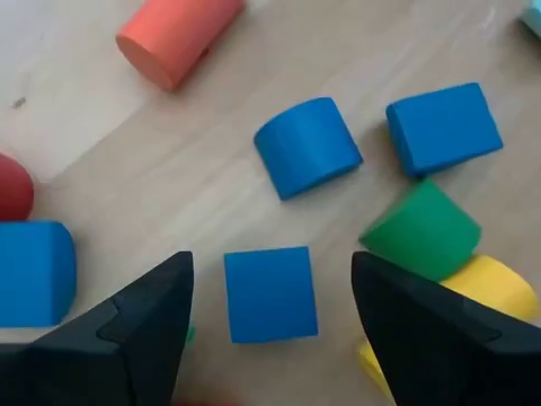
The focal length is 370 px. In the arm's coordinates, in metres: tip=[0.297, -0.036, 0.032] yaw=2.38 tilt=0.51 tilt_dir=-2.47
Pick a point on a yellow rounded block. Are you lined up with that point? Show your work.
Yellow rounded block: at (487, 291)
Going straight down, the gripper lands at: (261, 269)
Gap right in the picture ≈ 0.082 m
Gap up in the picture ≈ -0.008 m
Picture right, in the arm's axes = (cos(yaw), sin(yaw)) = (cos(2.38), sin(2.38)) = (-0.724, 0.690)
Picture up, in the arm's axes = (-sin(yaw), cos(yaw)) = (-0.690, -0.724)
Move = gap right × picture right + gap up × picture up = 0.082 × (-0.724, 0.690) + (-0.008) × (-0.690, -0.724) = (-0.054, 0.062) m
New position = tip + move = (0.297, -0.036) + (-0.054, 0.062) = (0.243, 0.026) m
Distance to move = √((-0.054)² + 0.062²) = 0.082 m
Lined up (within 0.02 m)? 0.082 ≥ 0.02, so no
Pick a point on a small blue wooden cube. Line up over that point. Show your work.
Small blue wooden cube: at (268, 293)
Going straight down, the gripper lands at: (261, 269)
Gap right in the picture ≈ 0.002 m
Gap up in the picture ≈ -0.008 m
Picture right, in the arm's axes = (cos(yaw), sin(yaw)) = (cos(2.38), sin(2.38)) = (-0.724, 0.690)
Picture up, in the arm's axes = (-sin(yaw), cos(yaw)) = (-0.690, -0.724)
Move = gap right × picture right + gap up × picture up = 0.002 × (-0.724, 0.690) + (-0.008) × (-0.690, -0.724) = (0.004, 0.007) m
New position = tip + move = (0.297, -0.036) + (0.004, 0.007) = (0.301, -0.029) m
Distance to move = √(0.004² + 0.007²) = 0.008 m
Lined up before moving (within 0.02 m)? 0.008 < 0.02, so yes
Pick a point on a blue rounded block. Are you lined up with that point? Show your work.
Blue rounded block: at (309, 144)
Going straight down, the gripper lands at: (261, 269)
Gap right in the picture ≈ 0.021 m
Gap up in the picture ≈ 0.048 m
Picture right, in the arm's axes = (cos(yaw), sin(yaw)) = (cos(2.38), sin(2.38)) = (-0.724, 0.690)
Picture up, in the arm's axes = (-sin(yaw), cos(yaw)) = (-0.690, -0.724)
Move = gap right × picture right + gap up × picture up = 0.021 × (-0.724, 0.690) + 0.048 × (-0.690, -0.724) = (-0.048, -0.020) m
New position = tip + move = (0.297, -0.036) + (-0.048, -0.020) = (0.249, -0.056) m
Distance to move = √((-0.048)² + (-0.020)²) = 0.052 m
Lined up (within 0.02 m)? 0.052 ≥ 0.02, so no
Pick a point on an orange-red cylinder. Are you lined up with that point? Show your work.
Orange-red cylinder: at (176, 40)
Going straight down, the gripper lands at: (261, 269)
Gap right in the picture ≈ -0.032 m
Gap up in the picture ≈ 0.088 m
Picture right, in the arm's axes = (cos(yaw), sin(yaw)) = (cos(2.38), sin(2.38)) = (-0.724, 0.690)
Picture up, in the arm's axes = (-sin(yaw), cos(yaw)) = (-0.690, -0.724)
Move = gap right × picture right + gap up × picture up = -0.032 × (-0.724, 0.690) + 0.088 × (-0.690, -0.724) = (-0.038, -0.086) m
New position = tip + move = (0.297, -0.036) + (-0.038, -0.086) = (0.259, -0.122) m
Distance to move = √((-0.038)² + (-0.086)²) = 0.094 m
Lined up (within 0.02 m)? 0.094 ≥ 0.02, so no
